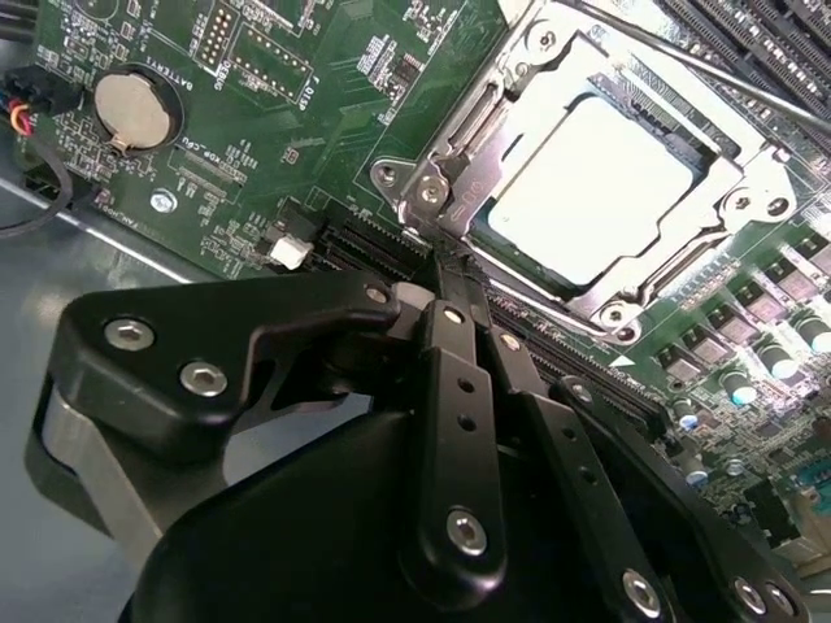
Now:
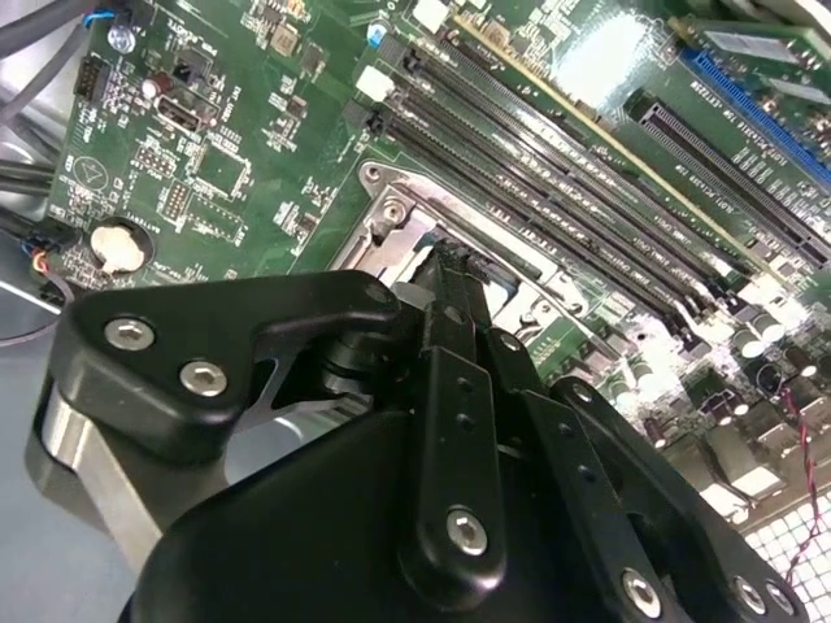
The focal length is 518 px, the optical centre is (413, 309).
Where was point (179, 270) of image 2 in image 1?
[218, 150]
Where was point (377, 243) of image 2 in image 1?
[510, 97]
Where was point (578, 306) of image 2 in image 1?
[782, 204]
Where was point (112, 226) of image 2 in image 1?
[125, 74]
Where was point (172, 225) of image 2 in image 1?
[210, 76]
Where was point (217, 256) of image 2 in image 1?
[272, 127]
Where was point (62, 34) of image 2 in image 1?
out of view
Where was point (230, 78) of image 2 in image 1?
out of view
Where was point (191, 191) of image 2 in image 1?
[240, 19]
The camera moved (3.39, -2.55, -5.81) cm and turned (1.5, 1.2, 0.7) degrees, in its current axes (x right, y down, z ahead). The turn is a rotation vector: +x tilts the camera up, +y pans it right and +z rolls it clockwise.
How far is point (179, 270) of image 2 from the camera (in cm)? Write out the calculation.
In image 1: (218, 150)
Lens distortion: small
Corrected for the turn = (218, 150) rotated by (-1.5, -1.2, -0.7) degrees = (205, 166)
Parallax in y = 166 - 270 = -104 px
Pixels from centre = 166 - 309 = -143 px
Depth = (focal length * move down - pixels from centre * move ahead) / parallax = (518 * (-2.55) - (-143) * (-5.81)) / (-104) = (-1320.9 - 830.83) / (-104) = -2151.73 / (-104) = 20.7 cm
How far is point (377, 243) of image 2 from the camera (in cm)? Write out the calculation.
In image 1: (510, 97)
Lens distortion: small
Corrected for the turn = (510, 97) rotated by (-1.5, -1.2, -0.7) degrees = (495, 112)
Parallax in y = 112 - 243 = -131 px
Pixels from centre = 112 - 309 = -197 px
Depth = (focal length * move down - pixels from centre * move ahead) / parallax = (518 * (-2.55) - (-197) * (-5.81)) / (-131) = (-1320.9 - 1144.57) / (-131) = -2465.47 / (-131) = 18.8 cm
